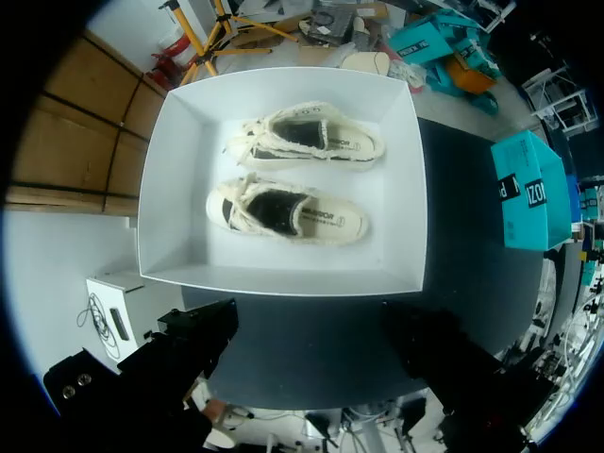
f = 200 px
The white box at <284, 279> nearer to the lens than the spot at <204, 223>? yes
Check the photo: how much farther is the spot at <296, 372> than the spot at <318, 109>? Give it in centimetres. 9.6 centimeters farther.
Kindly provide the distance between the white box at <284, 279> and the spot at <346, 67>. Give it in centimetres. Somewhere around 126.8 centimeters.
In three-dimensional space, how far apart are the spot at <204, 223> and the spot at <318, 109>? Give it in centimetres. My estimate is 28.2 centimeters.
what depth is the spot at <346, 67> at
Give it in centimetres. Around 89.1 centimeters.
